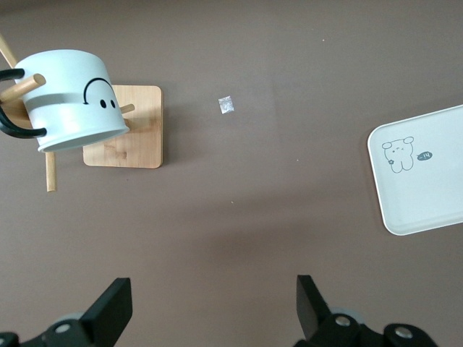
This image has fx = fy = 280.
If a laser pointer held at the small white scrap at (226,103) put its dot on the white mug at (74,111), in which direction across the image was it shining, right or left?
left
To centre the white mug at (74,111), which direction would be counterproductive to pan, right or left?
right
